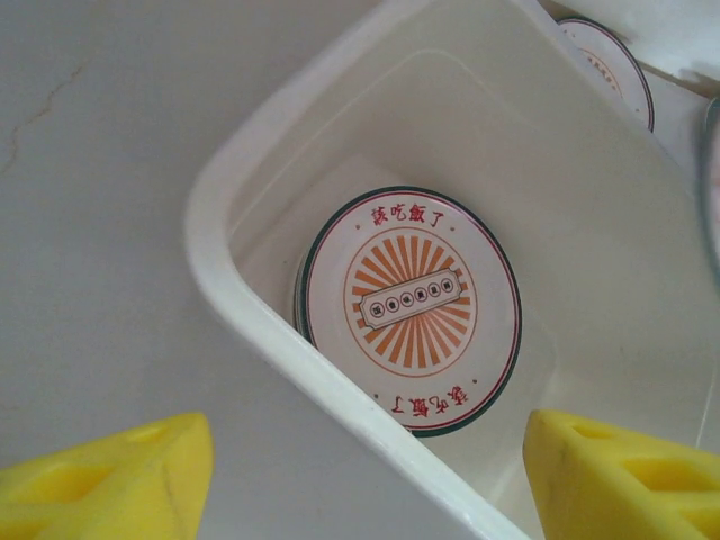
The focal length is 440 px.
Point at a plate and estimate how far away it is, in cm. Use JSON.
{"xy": [408, 297], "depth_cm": 32.2}
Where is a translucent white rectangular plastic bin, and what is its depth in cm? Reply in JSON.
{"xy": [461, 98], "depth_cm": 27.3}
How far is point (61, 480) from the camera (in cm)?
7.0
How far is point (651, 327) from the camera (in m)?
0.339
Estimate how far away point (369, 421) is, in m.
0.153
